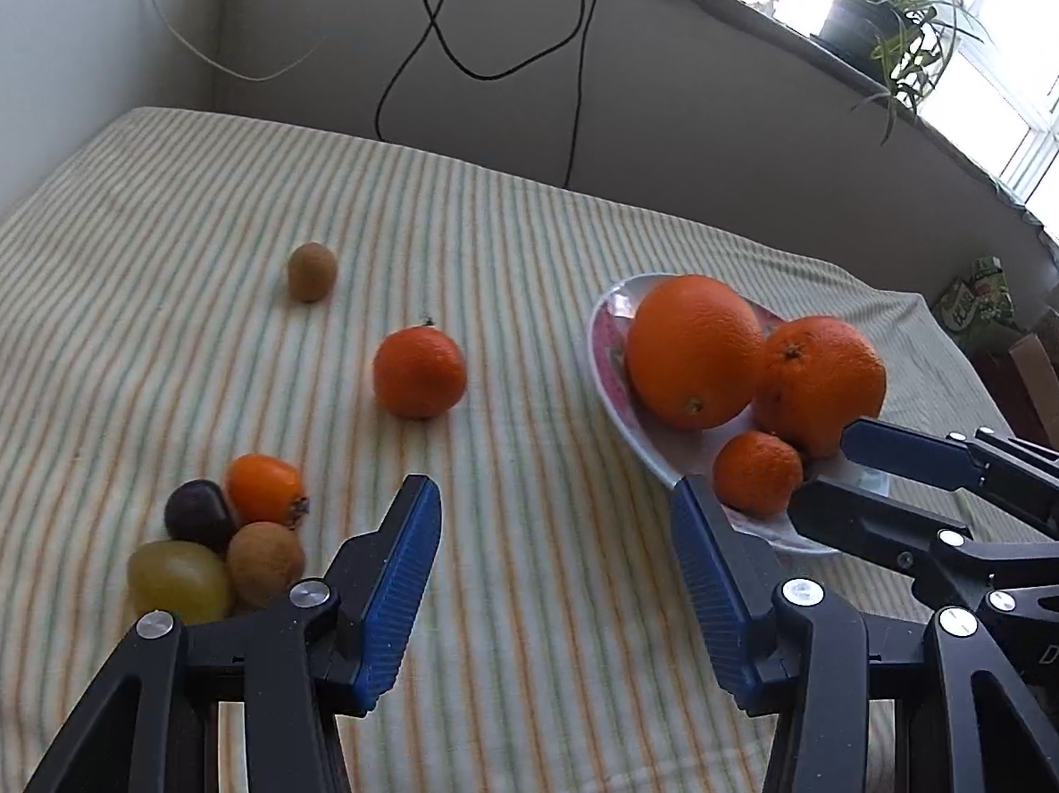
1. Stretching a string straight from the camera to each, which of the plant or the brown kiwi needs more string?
the plant
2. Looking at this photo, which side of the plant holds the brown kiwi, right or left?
left
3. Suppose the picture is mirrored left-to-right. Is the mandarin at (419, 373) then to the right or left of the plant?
right
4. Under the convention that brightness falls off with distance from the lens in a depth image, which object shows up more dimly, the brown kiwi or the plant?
the plant
